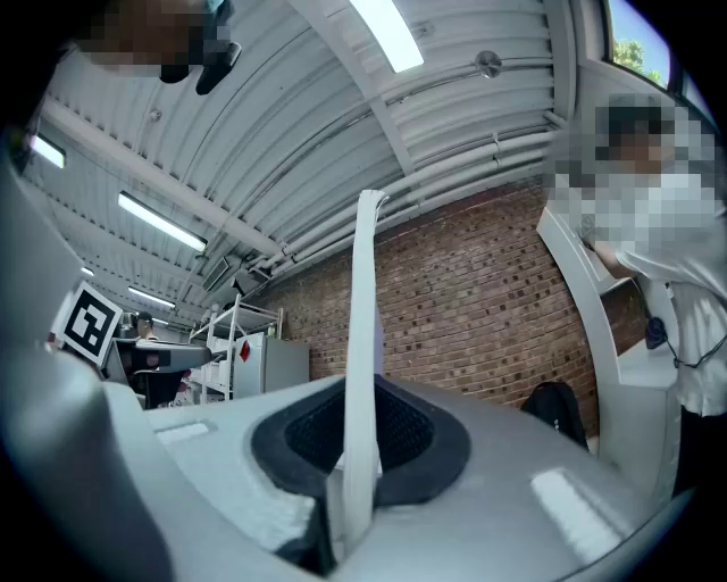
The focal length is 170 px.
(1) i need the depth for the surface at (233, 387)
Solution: Approx. 4.3 feet
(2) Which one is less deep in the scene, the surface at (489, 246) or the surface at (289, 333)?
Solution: The surface at (489, 246)
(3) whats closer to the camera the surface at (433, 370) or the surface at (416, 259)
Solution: The surface at (433, 370)
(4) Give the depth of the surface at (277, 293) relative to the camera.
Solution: Approx. 7.9 feet
